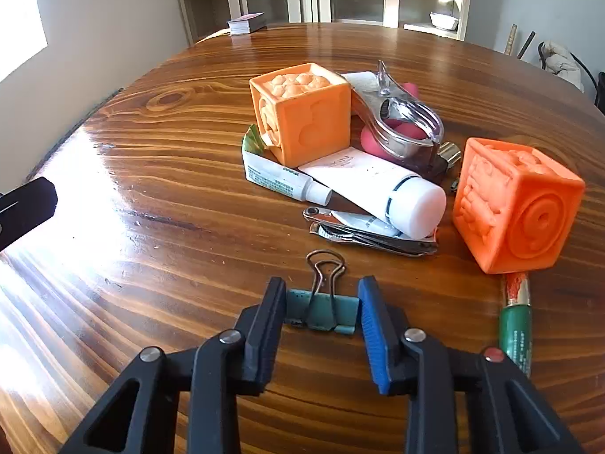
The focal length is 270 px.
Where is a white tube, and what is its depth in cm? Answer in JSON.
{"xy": [384, 190], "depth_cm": 12.8}
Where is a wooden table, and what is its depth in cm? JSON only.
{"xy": [158, 161], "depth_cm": 21.0}
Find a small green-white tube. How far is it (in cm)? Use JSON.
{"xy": [277, 174], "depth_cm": 16.2}
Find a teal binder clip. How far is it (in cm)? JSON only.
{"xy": [322, 309], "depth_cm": 11.5}
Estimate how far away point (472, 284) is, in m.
0.129
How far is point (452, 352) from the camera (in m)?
0.073
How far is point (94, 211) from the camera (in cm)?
17.6
